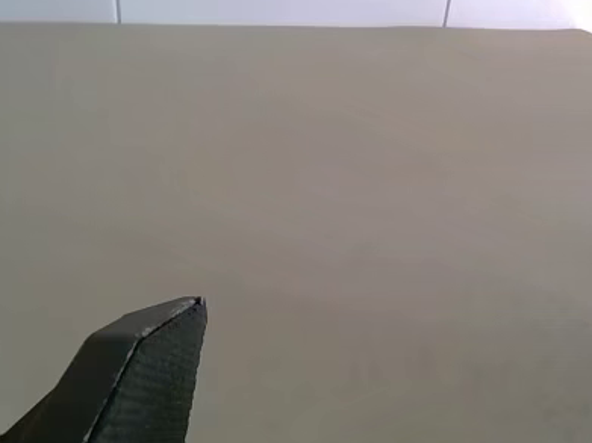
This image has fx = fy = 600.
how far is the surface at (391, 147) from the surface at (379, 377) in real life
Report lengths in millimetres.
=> Roughly 231 mm
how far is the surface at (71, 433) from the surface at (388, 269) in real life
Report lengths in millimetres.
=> Roughly 230 mm
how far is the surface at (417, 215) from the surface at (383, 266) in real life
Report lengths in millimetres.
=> Roughly 61 mm
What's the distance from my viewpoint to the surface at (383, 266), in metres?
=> Roughly 0.285 m
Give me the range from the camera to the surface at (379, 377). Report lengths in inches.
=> Roughly 8.5 in
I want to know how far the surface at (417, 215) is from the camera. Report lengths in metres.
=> Roughly 0.334 m
